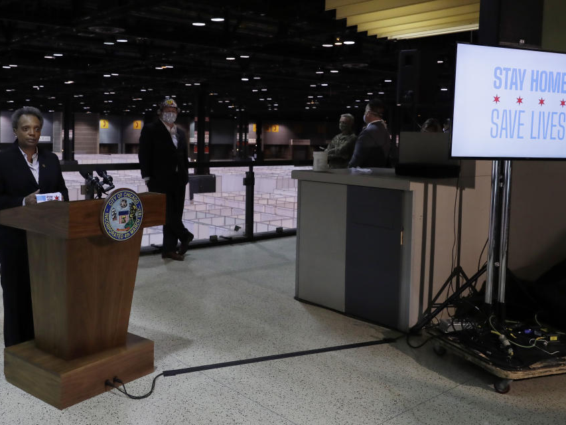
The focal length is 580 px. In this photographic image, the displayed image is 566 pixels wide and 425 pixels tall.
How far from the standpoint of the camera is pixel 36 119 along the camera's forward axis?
274cm

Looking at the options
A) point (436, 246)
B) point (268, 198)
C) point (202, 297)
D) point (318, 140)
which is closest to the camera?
point (436, 246)

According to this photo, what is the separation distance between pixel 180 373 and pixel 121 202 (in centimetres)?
94

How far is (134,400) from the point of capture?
2.60 m

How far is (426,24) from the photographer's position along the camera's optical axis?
6.02 meters

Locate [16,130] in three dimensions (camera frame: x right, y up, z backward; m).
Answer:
(-1.25, 0.38, -2.72)

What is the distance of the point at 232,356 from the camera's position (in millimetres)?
3179

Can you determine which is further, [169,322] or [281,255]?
[281,255]

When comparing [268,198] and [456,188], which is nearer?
[456,188]

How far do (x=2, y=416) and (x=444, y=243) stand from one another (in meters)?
2.61

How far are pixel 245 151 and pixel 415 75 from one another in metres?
23.2

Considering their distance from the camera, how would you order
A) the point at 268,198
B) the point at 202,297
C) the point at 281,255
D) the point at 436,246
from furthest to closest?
the point at 268,198
the point at 281,255
the point at 202,297
the point at 436,246

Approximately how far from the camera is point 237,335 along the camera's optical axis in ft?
11.6

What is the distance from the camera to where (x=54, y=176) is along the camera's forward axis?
2.92 metres

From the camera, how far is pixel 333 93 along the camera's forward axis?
73.8ft

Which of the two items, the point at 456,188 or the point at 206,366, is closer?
the point at 206,366

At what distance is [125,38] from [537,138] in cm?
969

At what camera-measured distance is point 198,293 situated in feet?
14.6

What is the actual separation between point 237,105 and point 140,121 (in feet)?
41.4

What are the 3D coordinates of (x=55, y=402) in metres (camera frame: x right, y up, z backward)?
(-0.99, -0.82, -2.52)

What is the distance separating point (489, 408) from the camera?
2.60 meters

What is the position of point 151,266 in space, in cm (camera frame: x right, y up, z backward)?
(-119, -49, -527)

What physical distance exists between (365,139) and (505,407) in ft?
9.77
